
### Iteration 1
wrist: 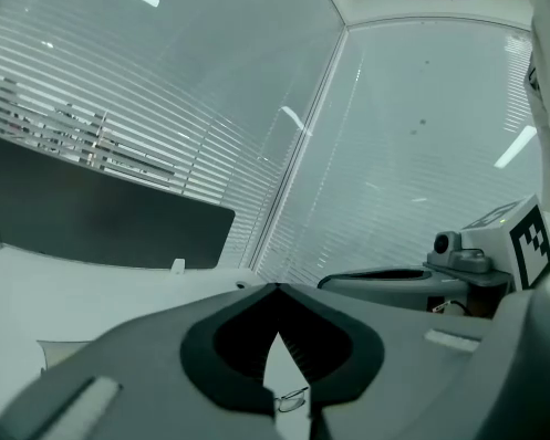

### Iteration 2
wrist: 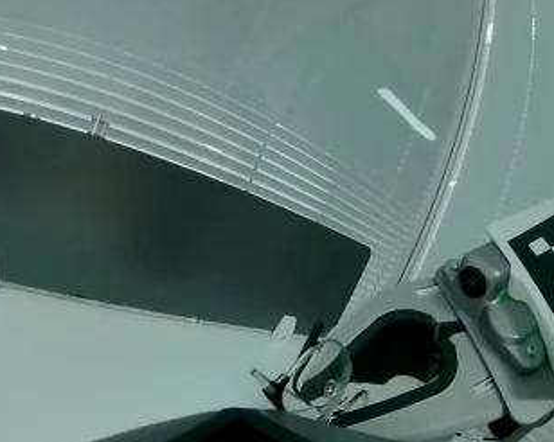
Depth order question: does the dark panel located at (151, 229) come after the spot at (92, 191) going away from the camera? Yes.
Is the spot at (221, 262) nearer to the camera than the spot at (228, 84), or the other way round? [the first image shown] The spot at (228, 84) is nearer the lens.
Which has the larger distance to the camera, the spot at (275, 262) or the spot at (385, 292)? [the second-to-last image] The spot at (275, 262), by depth.
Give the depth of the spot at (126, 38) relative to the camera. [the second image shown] The depth is 13.6in.
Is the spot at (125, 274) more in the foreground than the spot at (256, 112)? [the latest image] Yes.
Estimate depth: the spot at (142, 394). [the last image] It's roughly 9.3in from the lens.
